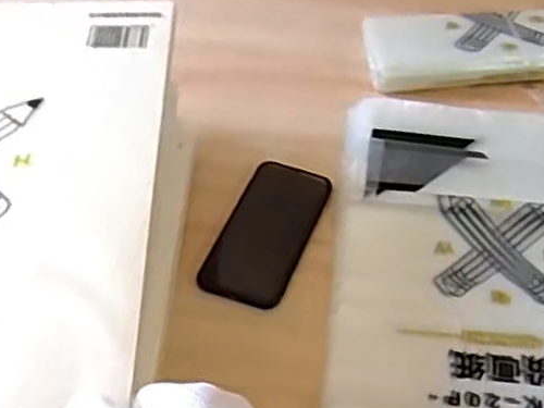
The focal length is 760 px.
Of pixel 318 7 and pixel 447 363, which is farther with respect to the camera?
pixel 318 7

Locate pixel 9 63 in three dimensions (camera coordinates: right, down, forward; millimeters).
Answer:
(-188, -104, 594)

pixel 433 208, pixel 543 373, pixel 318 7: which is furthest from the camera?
pixel 318 7

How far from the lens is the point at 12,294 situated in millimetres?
481

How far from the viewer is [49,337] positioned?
465mm

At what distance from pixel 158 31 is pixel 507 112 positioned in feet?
1.188

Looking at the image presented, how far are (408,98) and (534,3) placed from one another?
207 millimetres

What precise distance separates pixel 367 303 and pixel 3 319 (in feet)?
0.963

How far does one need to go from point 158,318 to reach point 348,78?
1.055 ft

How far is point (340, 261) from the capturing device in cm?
68.1

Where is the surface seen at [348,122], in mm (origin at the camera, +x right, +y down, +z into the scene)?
(79, -83, 769)

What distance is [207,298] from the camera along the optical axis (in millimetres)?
669

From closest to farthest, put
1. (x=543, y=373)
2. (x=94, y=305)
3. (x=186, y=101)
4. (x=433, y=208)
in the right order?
(x=94, y=305), (x=543, y=373), (x=433, y=208), (x=186, y=101)

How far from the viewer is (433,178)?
733 millimetres

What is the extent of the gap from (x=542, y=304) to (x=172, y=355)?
314mm

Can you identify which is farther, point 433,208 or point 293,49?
point 293,49

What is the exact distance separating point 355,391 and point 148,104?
272 millimetres

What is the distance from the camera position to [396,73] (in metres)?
0.783

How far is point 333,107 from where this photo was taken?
0.782 meters

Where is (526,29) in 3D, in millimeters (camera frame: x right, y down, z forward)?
(281, -194, 804)

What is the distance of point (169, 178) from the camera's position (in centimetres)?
72.5

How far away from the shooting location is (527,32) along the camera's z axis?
80.0 centimetres

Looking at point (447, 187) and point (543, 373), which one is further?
point (447, 187)
